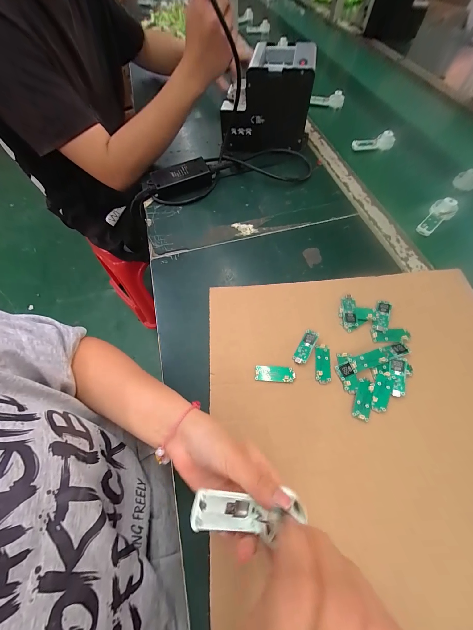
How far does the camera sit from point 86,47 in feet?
1.607

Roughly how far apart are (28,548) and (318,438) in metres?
0.262

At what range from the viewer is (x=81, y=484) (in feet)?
0.629

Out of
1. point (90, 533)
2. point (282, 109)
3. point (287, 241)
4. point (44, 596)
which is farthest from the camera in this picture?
point (282, 109)

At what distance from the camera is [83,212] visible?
0.664 meters

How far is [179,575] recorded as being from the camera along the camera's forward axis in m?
0.289

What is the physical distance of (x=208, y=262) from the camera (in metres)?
0.451

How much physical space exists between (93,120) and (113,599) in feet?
2.180

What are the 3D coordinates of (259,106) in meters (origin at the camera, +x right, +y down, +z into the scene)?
(0.046, -0.412, 0.464)

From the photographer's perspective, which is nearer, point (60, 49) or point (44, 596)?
point (44, 596)

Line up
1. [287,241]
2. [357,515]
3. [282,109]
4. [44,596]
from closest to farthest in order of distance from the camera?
[44,596], [357,515], [287,241], [282,109]

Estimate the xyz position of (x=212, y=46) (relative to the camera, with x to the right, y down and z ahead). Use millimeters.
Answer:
(-40, -443, 386)

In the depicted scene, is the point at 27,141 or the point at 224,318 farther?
the point at 27,141

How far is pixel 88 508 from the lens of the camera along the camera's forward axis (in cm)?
19.0

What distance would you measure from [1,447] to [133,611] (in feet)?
0.617

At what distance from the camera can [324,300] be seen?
0.361m

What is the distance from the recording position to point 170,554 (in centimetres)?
28.2

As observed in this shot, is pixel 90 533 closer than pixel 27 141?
Yes

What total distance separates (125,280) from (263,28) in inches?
44.24

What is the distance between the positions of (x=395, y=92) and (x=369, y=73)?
0.375 feet

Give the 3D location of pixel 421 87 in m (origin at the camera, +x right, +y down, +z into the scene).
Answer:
(0.596, -0.735, 0.756)

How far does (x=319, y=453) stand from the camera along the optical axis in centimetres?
26.8

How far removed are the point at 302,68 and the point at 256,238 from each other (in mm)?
317
